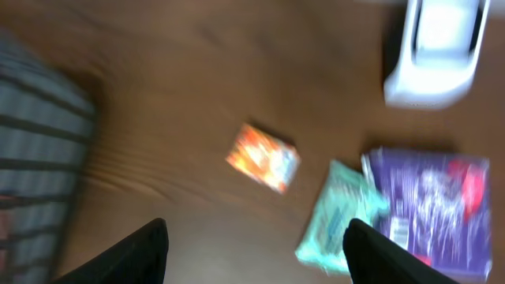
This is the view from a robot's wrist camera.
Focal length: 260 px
### Without moving the gripper, would the teal packet at (349, 200) need to be moved left to get in line with it?
1: No
2: Yes
2

### do the fingertips overshoot the teal packet at (349, 200) when the gripper goes 30 cm forward?
1: No
2: Yes
2

### Measured from the teal packet at (349, 200), is the red-orange packet at (262, 156) up or down in the camera frame?
1: up
2: down
1

